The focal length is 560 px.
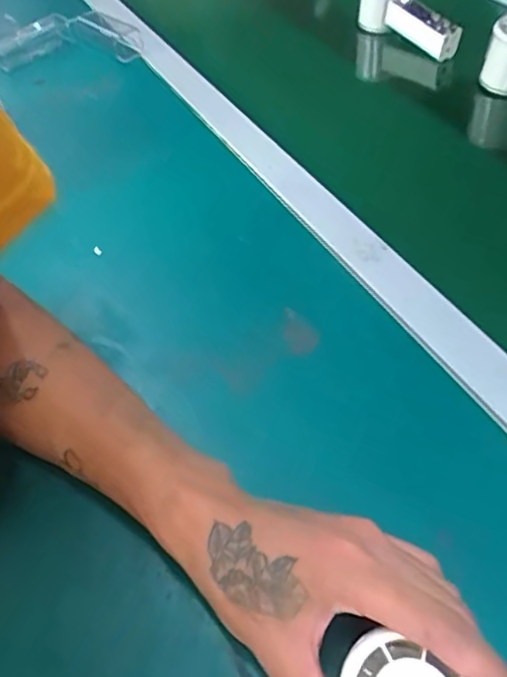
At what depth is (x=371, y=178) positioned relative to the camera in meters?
0.863

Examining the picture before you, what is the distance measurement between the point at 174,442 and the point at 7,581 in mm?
126

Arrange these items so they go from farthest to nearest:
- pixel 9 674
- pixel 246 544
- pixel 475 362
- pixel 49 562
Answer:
pixel 475 362 > pixel 49 562 > pixel 9 674 > pixel 246 544

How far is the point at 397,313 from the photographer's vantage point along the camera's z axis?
1.366ft

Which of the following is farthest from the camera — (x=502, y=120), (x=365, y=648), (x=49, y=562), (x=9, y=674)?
(x=502, y=120)

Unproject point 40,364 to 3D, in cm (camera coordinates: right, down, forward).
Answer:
(-12.6, 1.5, 33.0)

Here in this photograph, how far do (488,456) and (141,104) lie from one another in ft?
1.919

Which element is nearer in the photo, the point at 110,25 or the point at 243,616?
the point at 243,616

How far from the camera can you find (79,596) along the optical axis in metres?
0.309

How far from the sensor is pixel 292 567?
0.776 ft

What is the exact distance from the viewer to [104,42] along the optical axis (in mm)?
751

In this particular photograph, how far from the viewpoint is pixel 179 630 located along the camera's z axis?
29.4 centimetres

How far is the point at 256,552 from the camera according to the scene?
24.9 centimetres

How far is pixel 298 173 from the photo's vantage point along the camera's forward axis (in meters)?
0.539

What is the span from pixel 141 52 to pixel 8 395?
0.565 metres

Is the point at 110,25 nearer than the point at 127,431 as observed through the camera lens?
No

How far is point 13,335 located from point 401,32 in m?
0.648

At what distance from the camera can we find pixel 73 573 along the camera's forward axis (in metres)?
0.315

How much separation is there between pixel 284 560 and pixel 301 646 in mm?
37

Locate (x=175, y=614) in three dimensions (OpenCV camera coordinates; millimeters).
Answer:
(-42, 149, 299)

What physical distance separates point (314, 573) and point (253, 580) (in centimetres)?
3.1

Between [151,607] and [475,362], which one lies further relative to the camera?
[475,362]

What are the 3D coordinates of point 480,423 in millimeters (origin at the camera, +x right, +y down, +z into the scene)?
(145, 55, 357)
